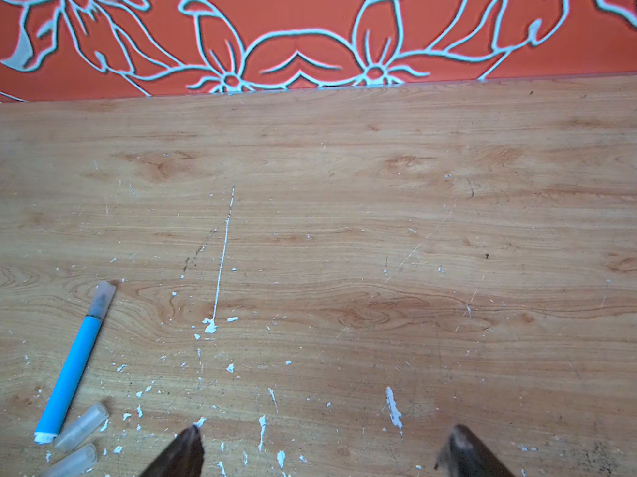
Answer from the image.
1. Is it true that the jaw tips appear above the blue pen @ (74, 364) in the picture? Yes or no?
No
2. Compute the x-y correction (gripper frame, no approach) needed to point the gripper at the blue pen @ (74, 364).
Left by 21.8cm and down by 12.1cm
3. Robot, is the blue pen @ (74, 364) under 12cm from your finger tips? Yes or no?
No
